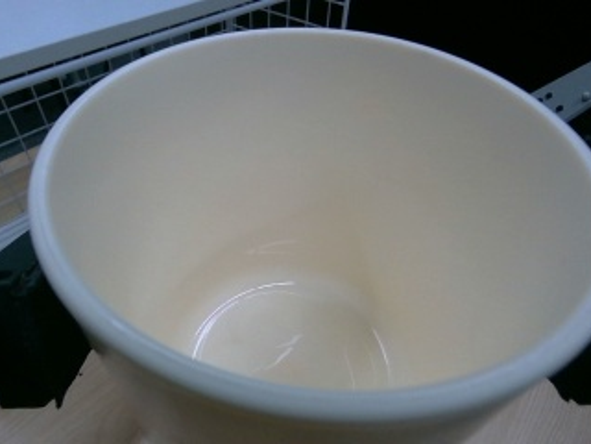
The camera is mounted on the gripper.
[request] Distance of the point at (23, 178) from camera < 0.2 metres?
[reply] no
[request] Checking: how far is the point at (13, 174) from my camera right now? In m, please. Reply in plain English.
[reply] From the lens, the point at (13, 174) is about 0.412 metres away.
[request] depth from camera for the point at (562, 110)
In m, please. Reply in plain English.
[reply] The camera is separated from the point at (562, 110) by 0.323 metres.
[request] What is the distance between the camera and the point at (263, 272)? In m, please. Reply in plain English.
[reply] The point at (263, 272) sits 0.151 metres from the camera.
